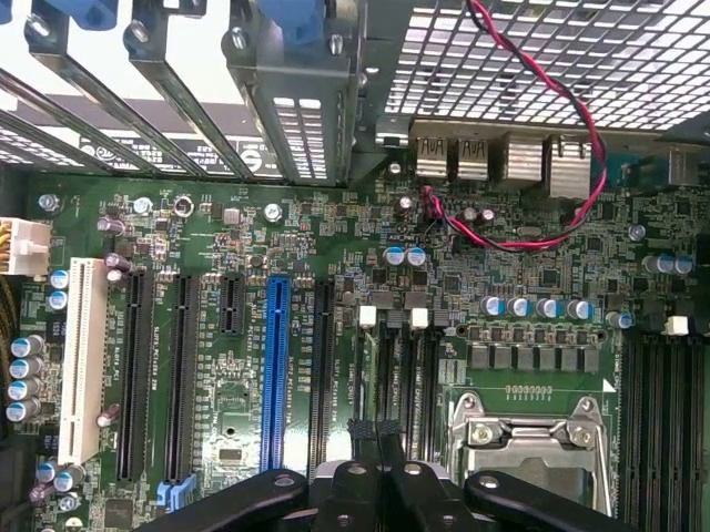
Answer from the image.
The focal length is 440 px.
1. What's the camera depth reading for the point at (x=249, y=367)?
7.8 inches
2. How far is the motherboard seen at (x=222, y=244) from me, looking through this camera?
7.8 inches
3. How far is the point at (x=223, y=290) from the motherboard seen at (x=222, y=244)?
0.9 inches
4. How far does the camera sit from the point at (x=125, y=326)?
7.5 inches
